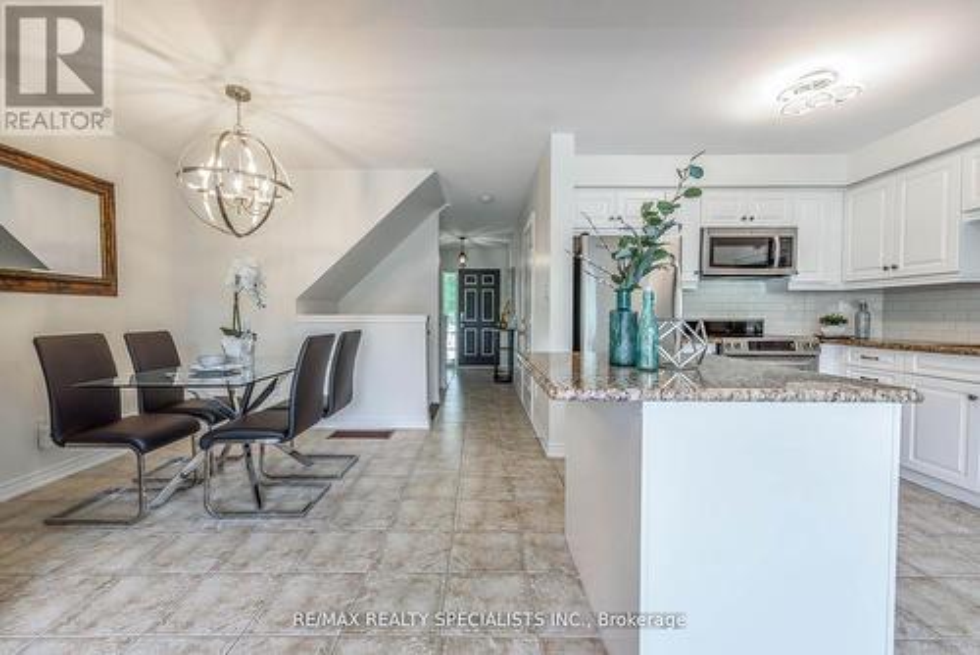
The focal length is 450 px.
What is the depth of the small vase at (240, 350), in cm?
281.2
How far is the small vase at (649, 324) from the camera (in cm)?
150.3
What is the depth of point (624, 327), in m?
1.632
